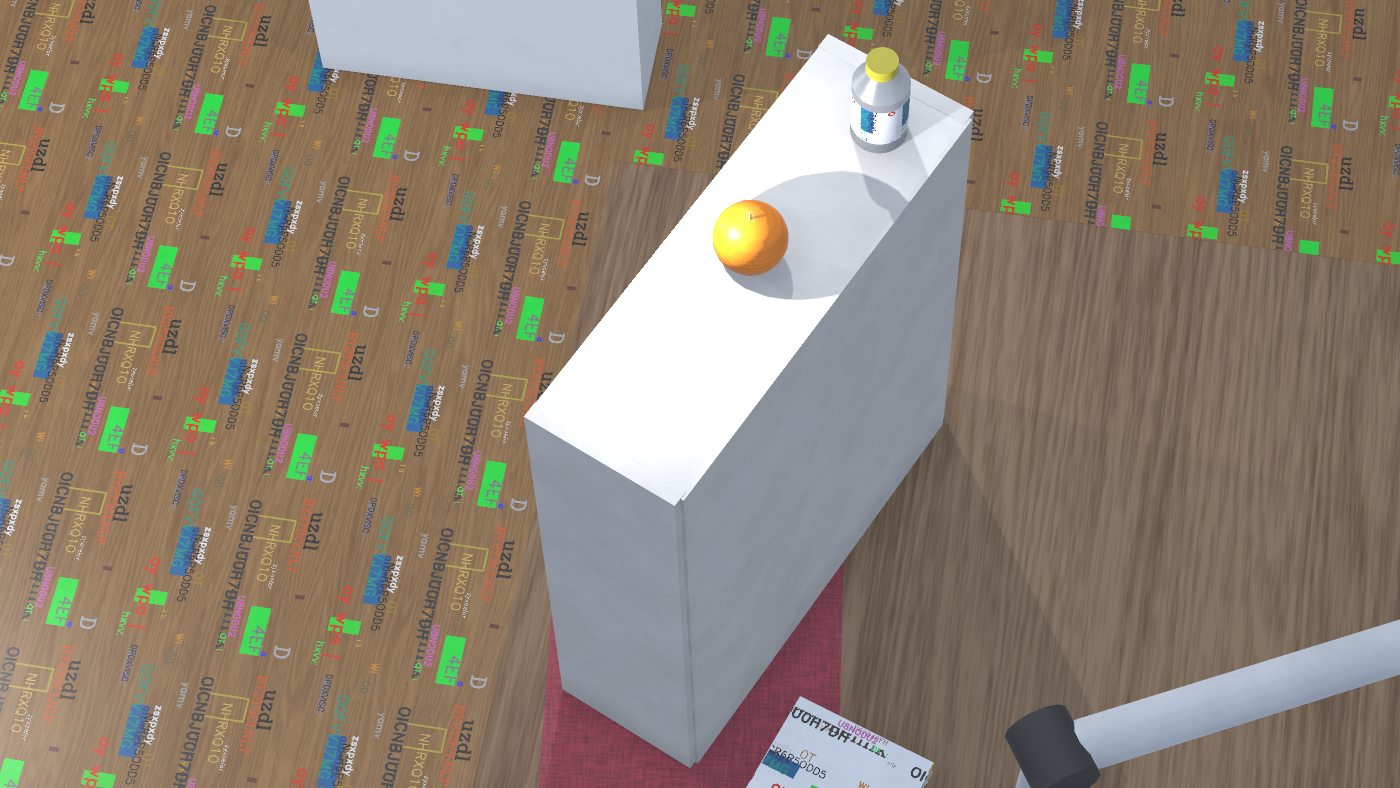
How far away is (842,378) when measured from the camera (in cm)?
301.9

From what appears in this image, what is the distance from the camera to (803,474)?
307.1cm

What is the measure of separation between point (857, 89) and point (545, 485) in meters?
0.463

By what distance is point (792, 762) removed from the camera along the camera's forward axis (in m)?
3.256

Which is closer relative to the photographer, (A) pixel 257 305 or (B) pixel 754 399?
(B) pixel 754 399

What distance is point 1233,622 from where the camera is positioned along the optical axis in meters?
3.351

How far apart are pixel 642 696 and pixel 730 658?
9.9cm

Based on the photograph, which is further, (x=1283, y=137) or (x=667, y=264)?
(x=1283, y=137)

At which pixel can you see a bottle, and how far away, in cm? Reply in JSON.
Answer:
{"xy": [880, 102], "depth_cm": 287.2}

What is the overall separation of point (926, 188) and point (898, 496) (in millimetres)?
579

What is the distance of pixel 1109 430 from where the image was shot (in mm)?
3468

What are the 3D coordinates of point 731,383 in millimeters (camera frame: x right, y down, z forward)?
(28, -9, 2823)

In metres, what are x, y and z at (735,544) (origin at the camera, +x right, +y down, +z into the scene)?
(0.034, 0.143, 2.984)

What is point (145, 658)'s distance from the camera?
166.31 inches

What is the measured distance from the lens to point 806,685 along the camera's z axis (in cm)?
332.4

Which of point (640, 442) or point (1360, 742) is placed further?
point (1360, 742)

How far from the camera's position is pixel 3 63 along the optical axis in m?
4.710

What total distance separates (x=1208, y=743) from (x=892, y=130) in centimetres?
79.5
